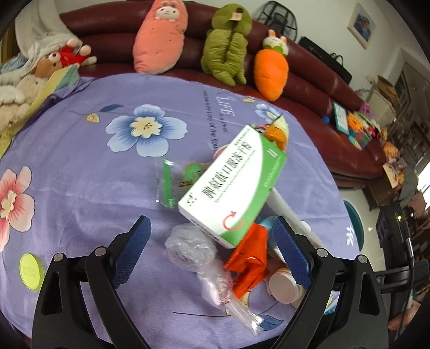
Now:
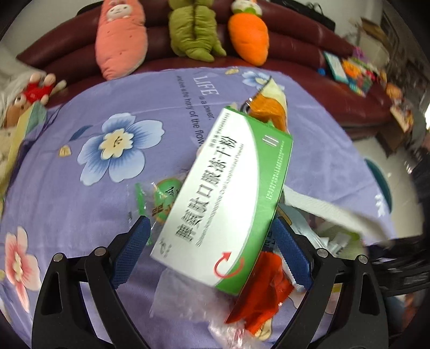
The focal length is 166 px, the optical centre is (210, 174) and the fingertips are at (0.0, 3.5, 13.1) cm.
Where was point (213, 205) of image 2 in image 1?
[230, 180]
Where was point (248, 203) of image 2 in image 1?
[252, 185]
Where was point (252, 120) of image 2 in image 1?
[263, 138]
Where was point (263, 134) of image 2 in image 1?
[268, 148]
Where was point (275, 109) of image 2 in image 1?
[281, 137]
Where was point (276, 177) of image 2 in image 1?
[272, 175]
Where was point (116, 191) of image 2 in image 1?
[140, 163]
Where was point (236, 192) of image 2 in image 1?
[245, 175]
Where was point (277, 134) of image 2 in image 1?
[277, 151]
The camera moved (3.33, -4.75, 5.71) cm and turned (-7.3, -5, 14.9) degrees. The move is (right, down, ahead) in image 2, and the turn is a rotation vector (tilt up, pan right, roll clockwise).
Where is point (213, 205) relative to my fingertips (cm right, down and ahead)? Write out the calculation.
Match in image 1: (230, 180)
Lens distortion: small
With the camera's turn undone = (230, 180) rotated by (7.3, 5, -14.9) degrees = (243, 152)
Parallax in y = 152 - 205 = -53 px
Pixels from centre = 152 - 174 = -22 px
Depth = (focal length * move down - pixels from centre * move ahead) / parallax = (166 * (-4.75) - (-22) * 5.71) / (-53) = (-788.5 - (-125.62)) / (-53) = -662.88 / (-53) = 12.5 cm
Right of the camera = (x - centre x) * depth / focal length = (213 - 210) * 12.5 / 166 = 0.2 cm
Down from the camera = (y - centre y) * depth / focal length = (205 - 174) * 12.5 / 166 = 2.3 cm
Offset = (right, down, depth) - fingertips = (0.2, 2.3, 12.5) - (0.0, 3.5, 13.1) = (0.2, -1.2, -0.6) cm
Between the fingers? maybe
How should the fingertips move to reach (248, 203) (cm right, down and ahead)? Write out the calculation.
Match in image 1: (252, 185)
Lens distortion: small
With the camera's turn undone = (252, 185) rotated by (7.3, 5, -14.9) degrees = (267, 151)
Parallax in y = 151 - 203 = -52 px
Pixels from centre = 151 - 174 = -23 px
Depth = (focal length * move down - pixels from centre * move ahead) / parallax = (166 * (-4.75) - (-23) * 5.71) / (-52) = (-788.5 - (-131.33)) / (-52) = -657.17 / (-52) = 12.6 cm
Right of the camera: about 3.0 cm
Down from the camera: about 2.3 cm
Offset = (right, down, depth) - fingertips = (3.0, 2.3, 12.6) - (0.0, 3.5, 13.1) = (3.0, -1.2, -0.5) cm
Between the fingers? maybe
